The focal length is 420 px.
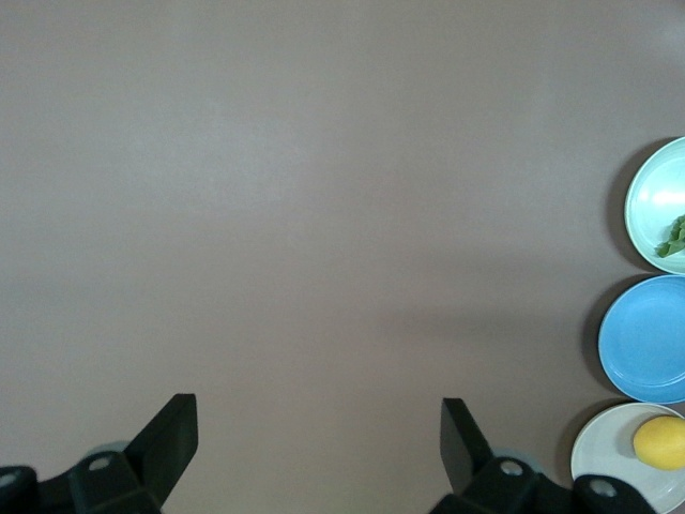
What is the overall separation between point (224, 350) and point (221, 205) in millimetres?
226

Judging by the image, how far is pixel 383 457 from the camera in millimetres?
666

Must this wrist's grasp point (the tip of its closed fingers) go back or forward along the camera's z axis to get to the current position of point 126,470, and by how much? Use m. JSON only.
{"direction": "back", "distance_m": 0.062}

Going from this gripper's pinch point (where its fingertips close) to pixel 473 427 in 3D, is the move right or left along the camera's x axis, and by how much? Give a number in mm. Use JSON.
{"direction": "right", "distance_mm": 50}

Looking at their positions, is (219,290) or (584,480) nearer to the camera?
(584,480)

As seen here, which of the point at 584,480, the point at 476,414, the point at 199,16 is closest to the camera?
the point at 584,480

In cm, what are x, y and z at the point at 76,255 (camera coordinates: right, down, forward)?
(-41.6, -0.9, 63.6)

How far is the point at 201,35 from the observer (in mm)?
590

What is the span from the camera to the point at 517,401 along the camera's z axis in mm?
648

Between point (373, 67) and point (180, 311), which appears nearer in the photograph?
point (373, 67)

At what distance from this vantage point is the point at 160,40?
59.2 cm

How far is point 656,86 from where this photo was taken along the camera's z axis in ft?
1.915

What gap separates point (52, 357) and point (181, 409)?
2.211ft

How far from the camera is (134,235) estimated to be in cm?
62.9

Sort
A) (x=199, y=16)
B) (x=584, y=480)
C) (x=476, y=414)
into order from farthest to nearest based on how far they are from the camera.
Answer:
(x=476, y=414), (x=199, y=16), (x=584, y=480)

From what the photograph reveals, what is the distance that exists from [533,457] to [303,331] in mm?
421

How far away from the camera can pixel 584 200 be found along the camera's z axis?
1.988 feet

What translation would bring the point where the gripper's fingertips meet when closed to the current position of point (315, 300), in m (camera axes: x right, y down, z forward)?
(-0.036, -0.003, 0.471)

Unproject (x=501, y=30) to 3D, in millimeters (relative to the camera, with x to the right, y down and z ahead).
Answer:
(219, -325, 579)

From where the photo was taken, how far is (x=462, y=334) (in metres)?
0.636

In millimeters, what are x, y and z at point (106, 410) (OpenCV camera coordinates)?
(-388, 242, 667)

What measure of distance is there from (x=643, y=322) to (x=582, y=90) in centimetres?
35.6

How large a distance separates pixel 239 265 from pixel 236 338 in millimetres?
117

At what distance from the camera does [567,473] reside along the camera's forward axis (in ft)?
2.171

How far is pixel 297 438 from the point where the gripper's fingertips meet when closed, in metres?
0.553

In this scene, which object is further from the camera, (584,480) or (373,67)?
(373,67)

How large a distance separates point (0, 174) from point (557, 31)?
842 millimetres
